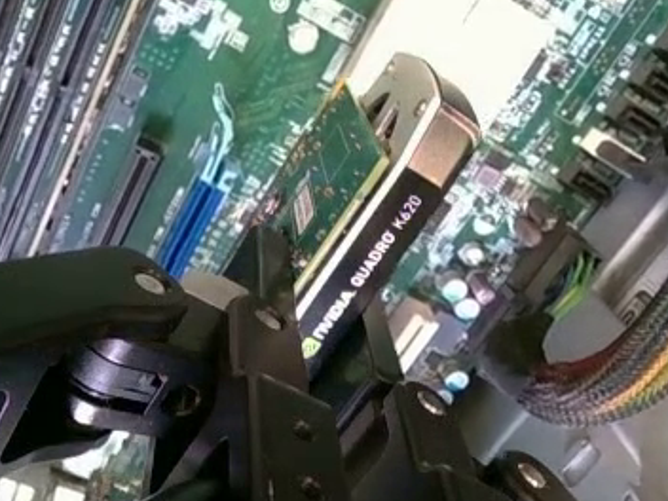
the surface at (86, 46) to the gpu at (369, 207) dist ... 11.8 centimeters
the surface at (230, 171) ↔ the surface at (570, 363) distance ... 11.1 centimeters
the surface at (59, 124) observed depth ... 21.3 centimeters
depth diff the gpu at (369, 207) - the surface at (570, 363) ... -6.2 centimeters
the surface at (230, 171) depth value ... 22.8 centimeters
